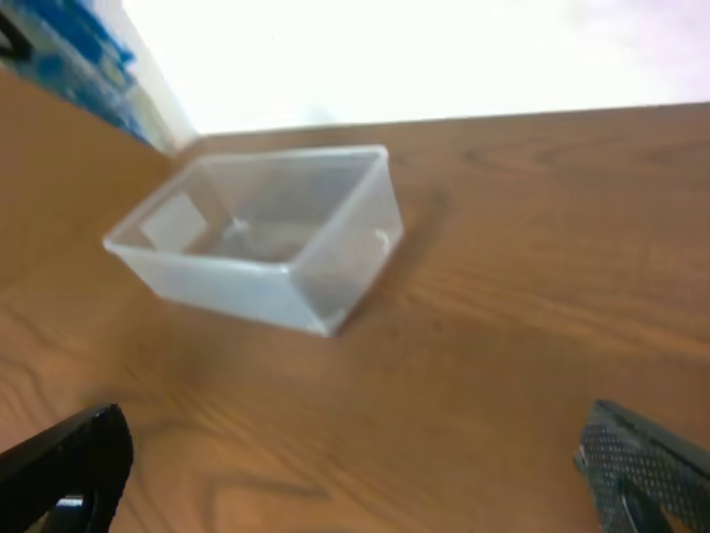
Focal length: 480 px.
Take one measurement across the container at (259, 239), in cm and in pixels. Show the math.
True size ≈ 31.8 cm
Edges: (116, 253), (400, 237)
Size in the image = √((400 − 116)² + (253 − 237)²) = 284 px
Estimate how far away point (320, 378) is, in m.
0.41
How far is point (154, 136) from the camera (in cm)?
102.3
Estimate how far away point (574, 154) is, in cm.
51.6
